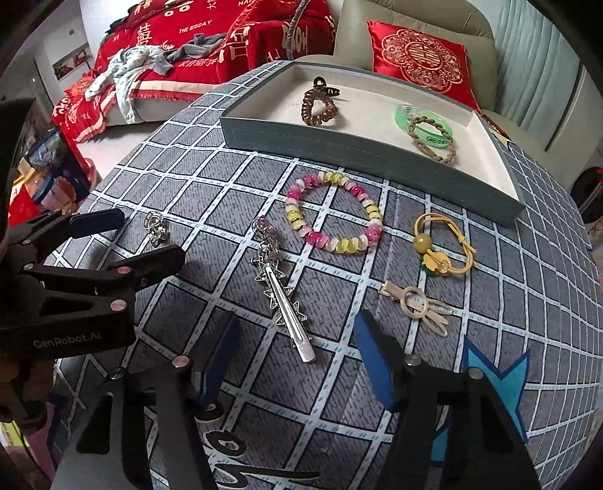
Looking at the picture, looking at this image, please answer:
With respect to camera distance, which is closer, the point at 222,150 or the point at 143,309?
the point at 143,309

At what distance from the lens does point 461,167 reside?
7.41 inches

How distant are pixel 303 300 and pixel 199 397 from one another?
8.1cm

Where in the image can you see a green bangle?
(424, 123)

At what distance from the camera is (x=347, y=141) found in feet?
0.513

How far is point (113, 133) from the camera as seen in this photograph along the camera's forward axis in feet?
4.368

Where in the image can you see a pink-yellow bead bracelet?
(334, 217)

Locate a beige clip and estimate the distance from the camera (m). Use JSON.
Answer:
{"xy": [418, 305], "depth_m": 0.125}

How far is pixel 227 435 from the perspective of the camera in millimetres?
94

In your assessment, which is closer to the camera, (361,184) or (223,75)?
(361,184)

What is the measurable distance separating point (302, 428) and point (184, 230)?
0.492 ft

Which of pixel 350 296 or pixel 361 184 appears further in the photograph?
pixel 361 184

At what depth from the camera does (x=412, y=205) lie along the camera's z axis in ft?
0.536

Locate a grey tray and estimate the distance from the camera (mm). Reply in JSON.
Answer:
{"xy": [339, 151], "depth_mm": 167}

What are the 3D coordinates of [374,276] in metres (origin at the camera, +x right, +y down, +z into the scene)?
(0.048, 0.012, 0.136)

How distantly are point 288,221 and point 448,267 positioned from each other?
114mm

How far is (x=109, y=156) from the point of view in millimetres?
1163

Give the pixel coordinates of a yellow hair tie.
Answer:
(443, 249)

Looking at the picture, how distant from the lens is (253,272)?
139 millimetres

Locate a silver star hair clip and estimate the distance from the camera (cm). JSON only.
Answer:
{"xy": [283, 298], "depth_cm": 12.5}

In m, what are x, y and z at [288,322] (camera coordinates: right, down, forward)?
(-0.004, 0.034, 0.120)

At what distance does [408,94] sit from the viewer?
0.248m

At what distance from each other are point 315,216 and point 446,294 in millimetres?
105
